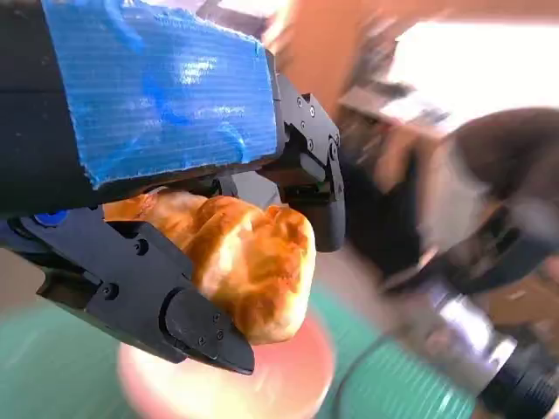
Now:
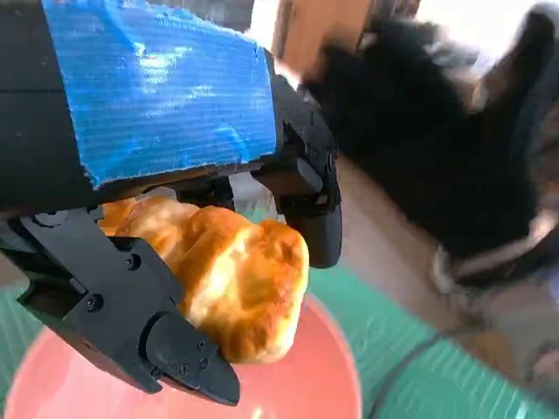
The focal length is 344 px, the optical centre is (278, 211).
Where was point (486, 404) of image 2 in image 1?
[417, 389]
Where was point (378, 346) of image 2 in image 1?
[343, 347]
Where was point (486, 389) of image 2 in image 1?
[418, 379]
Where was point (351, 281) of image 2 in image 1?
[324, 300]
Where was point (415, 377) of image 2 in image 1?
[368, 369]
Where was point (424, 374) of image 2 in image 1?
[375, 367]
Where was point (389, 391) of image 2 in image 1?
[348, 377]
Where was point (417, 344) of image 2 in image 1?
[372, 347]
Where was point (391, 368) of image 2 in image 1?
[351, 363]
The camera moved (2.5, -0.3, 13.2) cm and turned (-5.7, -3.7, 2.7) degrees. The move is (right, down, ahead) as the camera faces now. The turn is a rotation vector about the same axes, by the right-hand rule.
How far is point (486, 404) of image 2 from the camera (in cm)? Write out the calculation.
Same point in image 1: (417, 389)
Lens distortion: small
With the camera's turn undone = (417, 389) rotated by (5.7, 3.7, -2.7) degrees = (444, 345)
Shift in y = 345 - 404 = -59 px
Pixels from centre = 345 - 211 = 134 px
Depth = (focal length * move down - pixels from centre * move ahead) / shift = (344 * (-0.3) - 134 * 13.2) / (-59) = (-103.2 - 1768.8) / (-59) = -1872 / (-59) = 31.7 cm
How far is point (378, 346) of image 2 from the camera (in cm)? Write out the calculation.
Same point in image 1: (343, 347)
Lens distortion: small
With the camera's turn undone = (343, 347) rotated by (5.7, 3.7, -2.7) degrees = (369, 307)
Shift in y = 307 - 346 = -39 px
Pixels from centre = 307 - 211 = 96 px
Depth = (focal length * move down - pixels from centre * move ahead) / shift = (344 * (-0.3) - 96 * 13.2) / (-39) = (-103.2 - 1267.2) / (-39) = -1370.4 / (-39) = 35.1 cm
